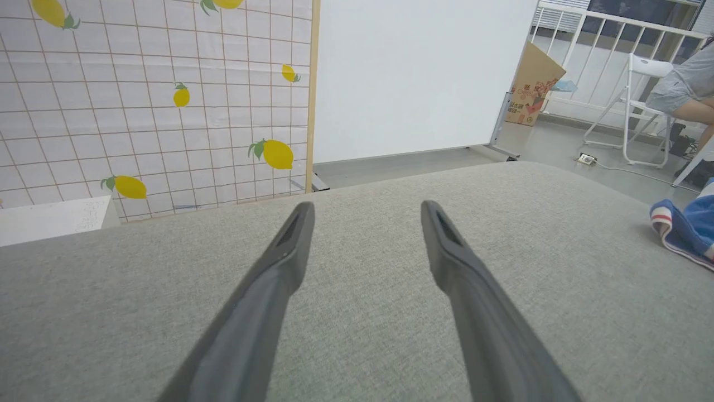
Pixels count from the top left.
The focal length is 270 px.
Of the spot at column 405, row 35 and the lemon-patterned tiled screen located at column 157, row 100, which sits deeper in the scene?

the spot at column 405, row 35

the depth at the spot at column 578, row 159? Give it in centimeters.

around 166.8 cm

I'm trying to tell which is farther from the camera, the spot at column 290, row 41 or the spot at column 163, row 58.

the spot at column 290, row 41

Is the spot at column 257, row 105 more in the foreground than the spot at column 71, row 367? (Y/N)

N

